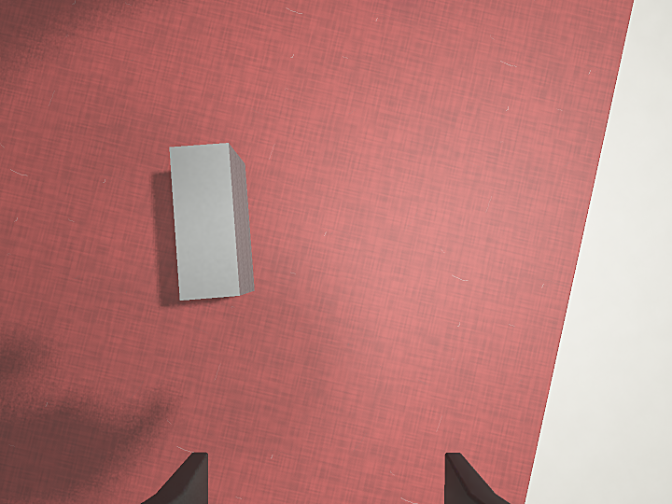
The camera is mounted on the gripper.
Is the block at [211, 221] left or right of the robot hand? left
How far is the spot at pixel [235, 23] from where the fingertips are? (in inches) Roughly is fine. 16 inches
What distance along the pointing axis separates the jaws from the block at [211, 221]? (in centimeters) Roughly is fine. 22 centimeters
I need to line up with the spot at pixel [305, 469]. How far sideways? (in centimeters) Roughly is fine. left by 2 centimeters
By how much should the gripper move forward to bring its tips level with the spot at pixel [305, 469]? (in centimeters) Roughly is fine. 28 centimeters
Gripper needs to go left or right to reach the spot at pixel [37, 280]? left
